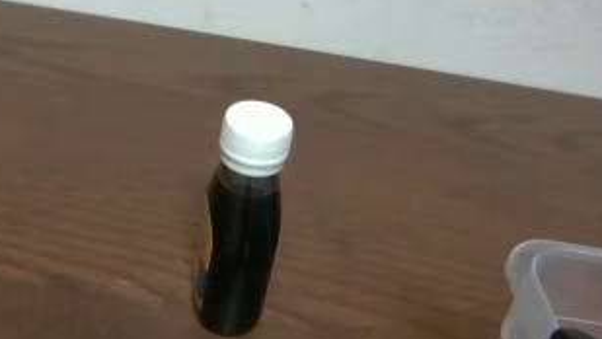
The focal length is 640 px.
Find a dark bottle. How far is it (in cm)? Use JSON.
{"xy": [256, 131], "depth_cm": 26.0}
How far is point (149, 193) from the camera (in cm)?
39.8
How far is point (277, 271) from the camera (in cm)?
35.3
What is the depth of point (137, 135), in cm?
45.2
